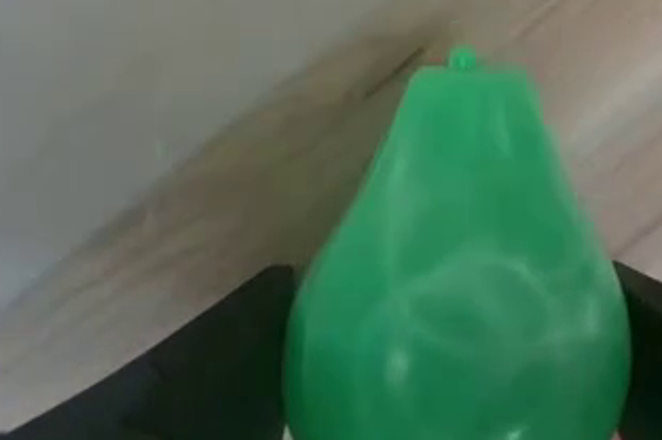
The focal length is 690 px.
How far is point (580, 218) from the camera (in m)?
0.088
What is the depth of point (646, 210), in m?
0.137
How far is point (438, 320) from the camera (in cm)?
7.8
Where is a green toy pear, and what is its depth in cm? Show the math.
Location: (455, 343)
Edge pixels: (331, 238), (624, 394)
Apparent span = √((624 - 331)² + (394 - 238)²) = 332 px
Actual span ≈ 4.1 cm
Depth = focal length × actual span / apparent span = 690 × 4.1 / 332 = 8.5 cm
